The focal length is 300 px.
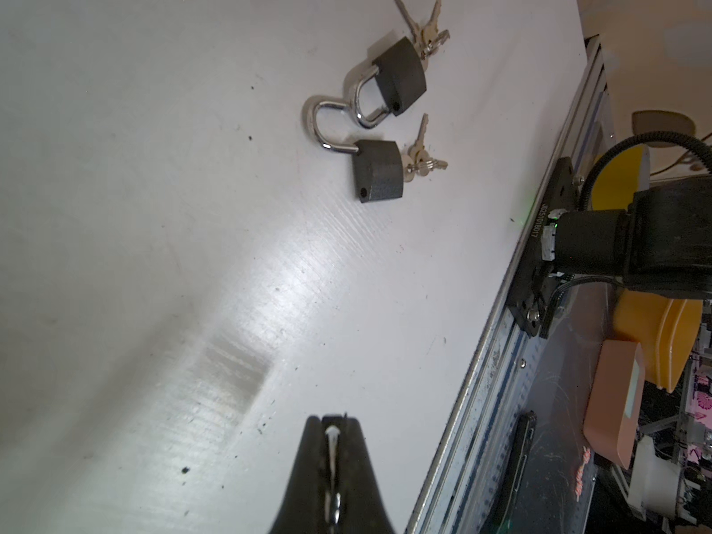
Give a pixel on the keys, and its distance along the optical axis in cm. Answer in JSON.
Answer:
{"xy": [423, 163], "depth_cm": 20.5}

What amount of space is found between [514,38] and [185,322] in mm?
350

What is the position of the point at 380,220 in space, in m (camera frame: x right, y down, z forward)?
(0.015, -0.027, 0.189)

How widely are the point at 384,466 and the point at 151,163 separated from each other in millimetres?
216

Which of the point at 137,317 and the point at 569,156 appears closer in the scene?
the point at 137,317

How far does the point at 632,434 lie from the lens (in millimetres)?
546

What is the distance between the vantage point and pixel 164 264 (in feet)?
0.37

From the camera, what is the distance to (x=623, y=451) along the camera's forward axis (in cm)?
51.3

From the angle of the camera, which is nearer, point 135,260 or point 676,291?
point 135,260

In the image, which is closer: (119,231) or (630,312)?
(119,231)

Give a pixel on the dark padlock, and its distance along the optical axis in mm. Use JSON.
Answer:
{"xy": [379, 170], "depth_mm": 167}

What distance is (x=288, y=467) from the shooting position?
156 mm

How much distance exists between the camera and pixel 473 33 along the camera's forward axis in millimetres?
241

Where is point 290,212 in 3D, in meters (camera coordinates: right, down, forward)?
(-0.033, -0.025, 0.147)

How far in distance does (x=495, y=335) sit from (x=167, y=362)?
0.918 feet

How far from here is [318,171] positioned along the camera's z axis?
156 mm

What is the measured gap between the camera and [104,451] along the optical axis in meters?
0.10

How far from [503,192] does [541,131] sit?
10.6 cm

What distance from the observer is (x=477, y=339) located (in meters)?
0.28
